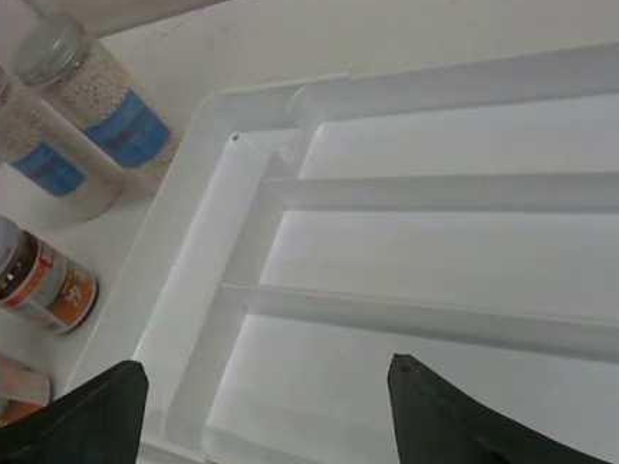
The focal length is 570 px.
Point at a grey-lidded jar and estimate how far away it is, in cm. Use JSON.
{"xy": [63, 62], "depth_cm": 38.5}
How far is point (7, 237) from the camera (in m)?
0.411
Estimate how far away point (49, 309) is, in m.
0.445
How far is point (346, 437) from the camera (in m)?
0.304
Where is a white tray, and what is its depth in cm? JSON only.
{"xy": [520, 223], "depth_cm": 31.1}
